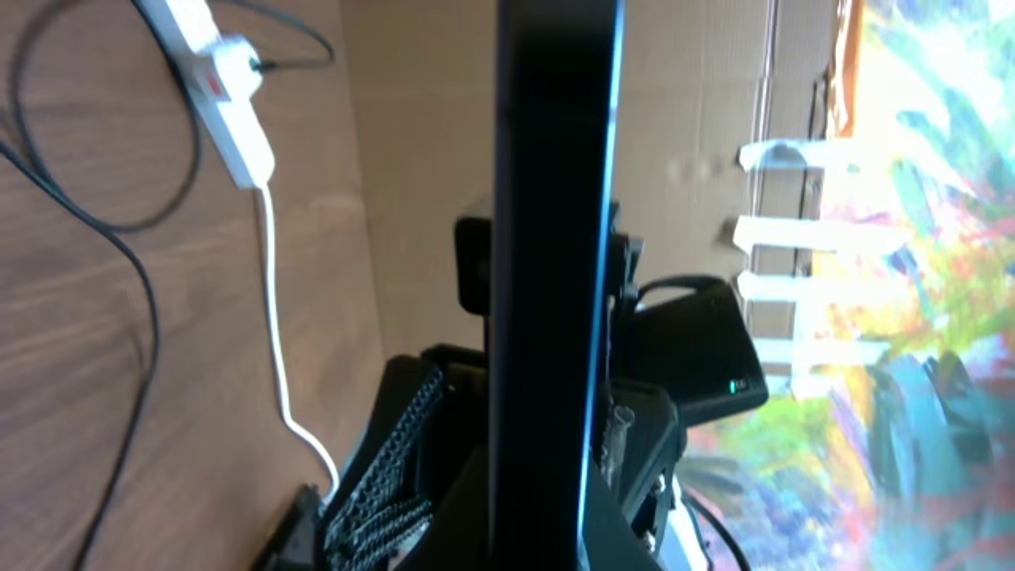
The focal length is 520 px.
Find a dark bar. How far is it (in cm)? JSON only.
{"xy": [559, 37], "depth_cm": 4.7}
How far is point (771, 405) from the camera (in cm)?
110.5
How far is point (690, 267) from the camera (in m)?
1.025
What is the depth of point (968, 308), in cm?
103.3
